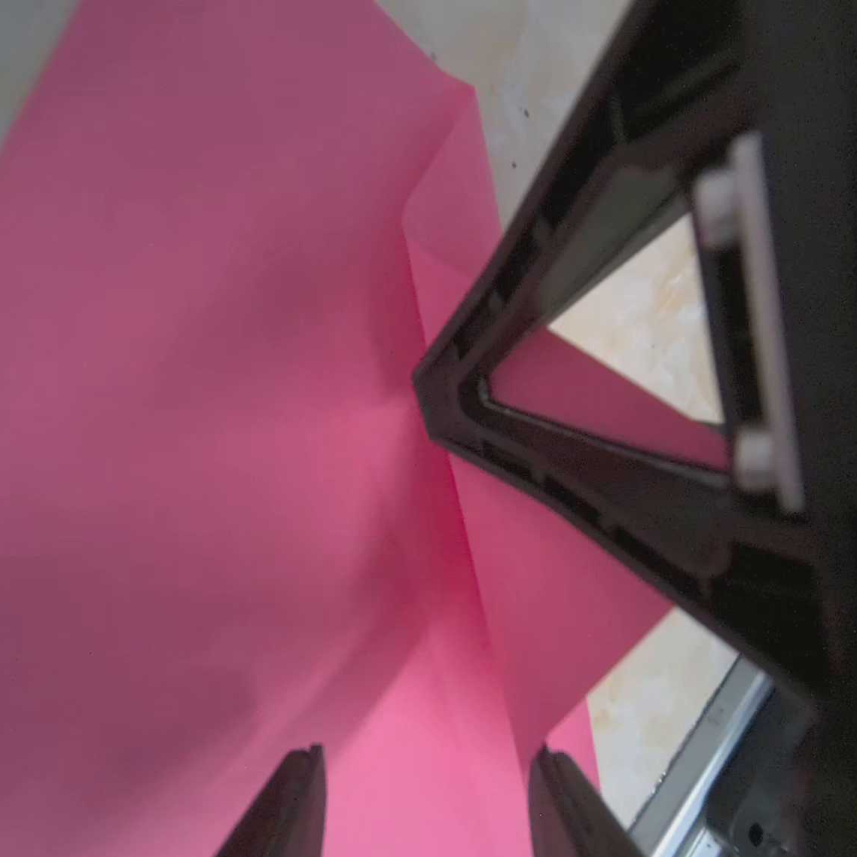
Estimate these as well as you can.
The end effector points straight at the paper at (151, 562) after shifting 5.0 cm to the left and 2.9 cm up.
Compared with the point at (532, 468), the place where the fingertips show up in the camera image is lower.
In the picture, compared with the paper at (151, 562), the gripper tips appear lower.
